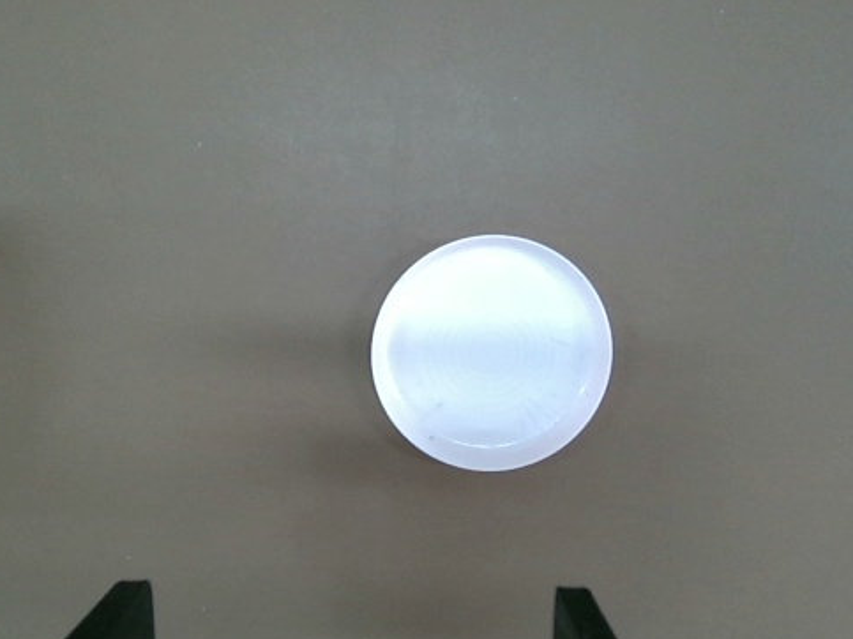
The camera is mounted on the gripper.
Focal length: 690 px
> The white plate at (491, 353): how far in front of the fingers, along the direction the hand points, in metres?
0.377 m
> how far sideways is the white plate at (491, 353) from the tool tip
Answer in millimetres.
82 mm right
